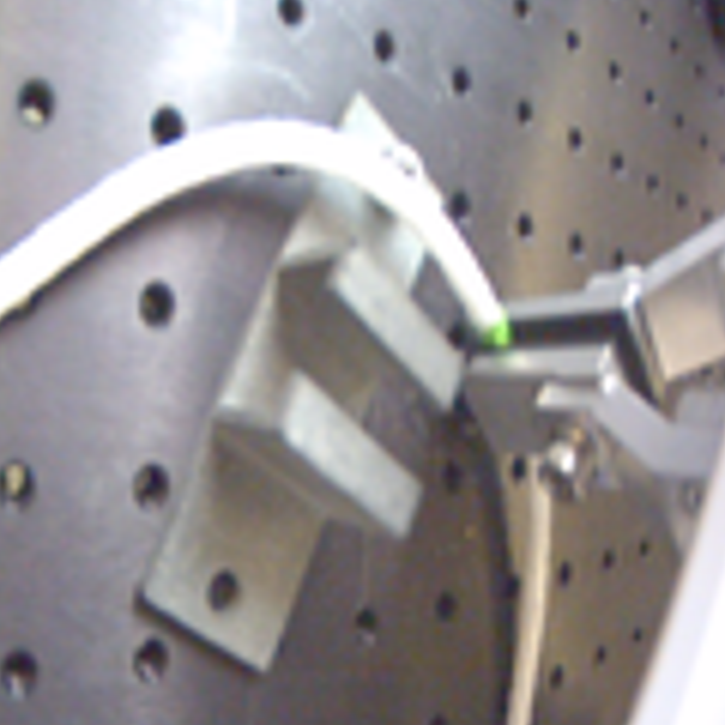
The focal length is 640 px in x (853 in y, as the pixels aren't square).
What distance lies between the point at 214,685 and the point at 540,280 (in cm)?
11.7

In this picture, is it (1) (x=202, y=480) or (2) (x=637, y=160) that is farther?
(2) (x=637, y=160)

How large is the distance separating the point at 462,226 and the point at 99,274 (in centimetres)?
8.8

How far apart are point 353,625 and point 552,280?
0.092 meters

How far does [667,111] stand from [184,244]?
0.649 ft

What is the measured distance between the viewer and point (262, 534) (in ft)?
0.392

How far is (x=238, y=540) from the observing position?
0.382 ft

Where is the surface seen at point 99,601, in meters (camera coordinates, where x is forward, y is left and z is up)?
(0.103, 0.047, -0.032)

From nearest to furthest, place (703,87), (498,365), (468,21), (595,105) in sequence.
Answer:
(498,365) < (468,21) < (595,105) < (703,87)

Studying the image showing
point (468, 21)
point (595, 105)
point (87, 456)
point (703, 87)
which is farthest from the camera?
point (703, 87)

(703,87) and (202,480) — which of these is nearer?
(202,480)

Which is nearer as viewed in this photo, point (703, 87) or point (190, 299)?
point (190, 299)

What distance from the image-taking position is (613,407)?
3.99 inches

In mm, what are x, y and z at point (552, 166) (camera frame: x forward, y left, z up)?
(178, -56, 43)

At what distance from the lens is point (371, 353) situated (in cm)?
11.2

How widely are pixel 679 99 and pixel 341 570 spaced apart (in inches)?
7.97

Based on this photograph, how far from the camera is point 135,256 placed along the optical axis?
10.8cm

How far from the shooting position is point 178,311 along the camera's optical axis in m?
0.113

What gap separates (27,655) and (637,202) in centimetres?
20.8

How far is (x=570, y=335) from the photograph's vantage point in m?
0.124

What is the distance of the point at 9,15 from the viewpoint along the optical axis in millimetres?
92

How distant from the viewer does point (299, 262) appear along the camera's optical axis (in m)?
0.113

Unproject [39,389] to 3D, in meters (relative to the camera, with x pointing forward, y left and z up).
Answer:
(0.097, 0.054, -0.003)
